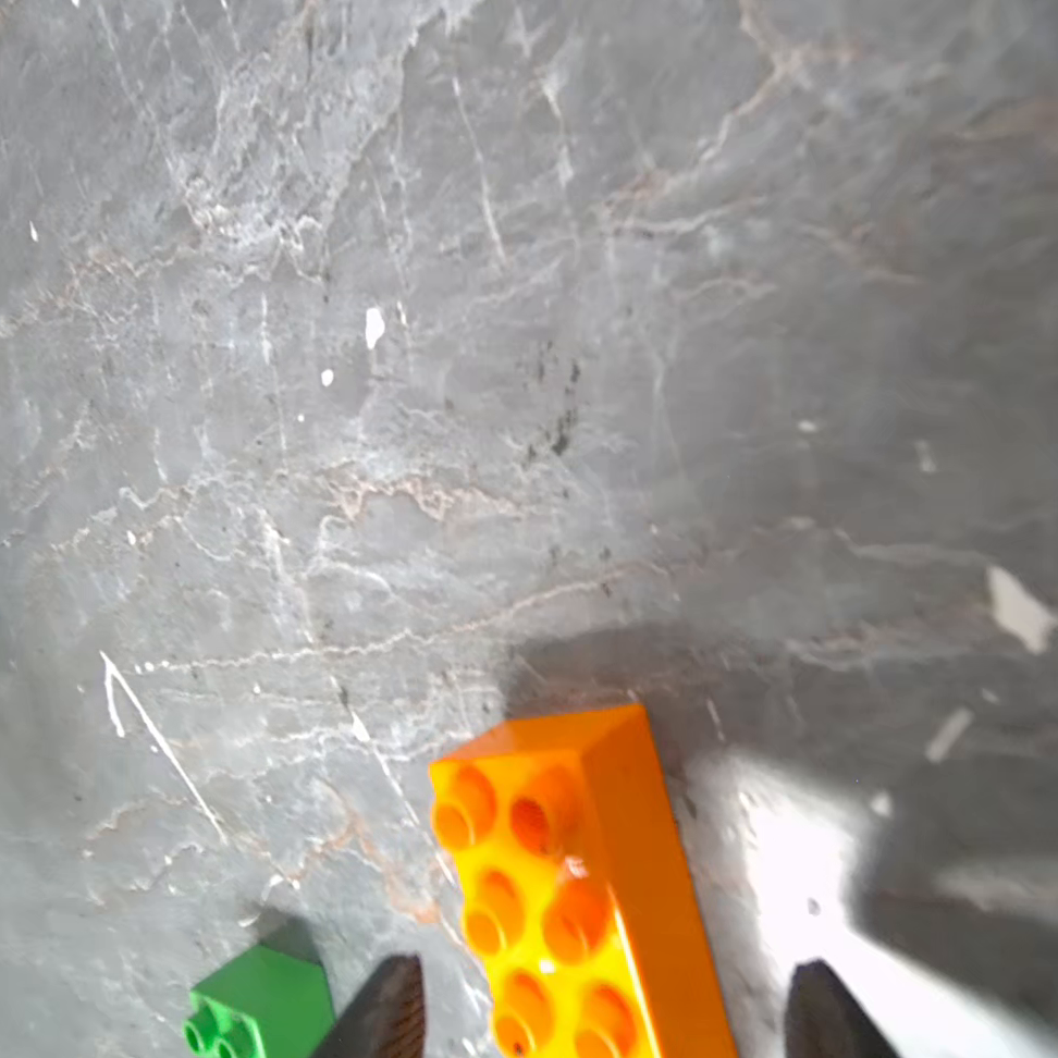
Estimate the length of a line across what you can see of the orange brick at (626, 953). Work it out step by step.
True span ≈ 3.3 cm
Opposite edges: (492, 991), (703, 932)
Apparent span = √((703 - 492)² + (991 - 932)²) = 219 px
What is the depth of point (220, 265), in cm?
15.1
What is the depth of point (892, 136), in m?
0.082
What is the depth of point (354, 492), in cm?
14.3
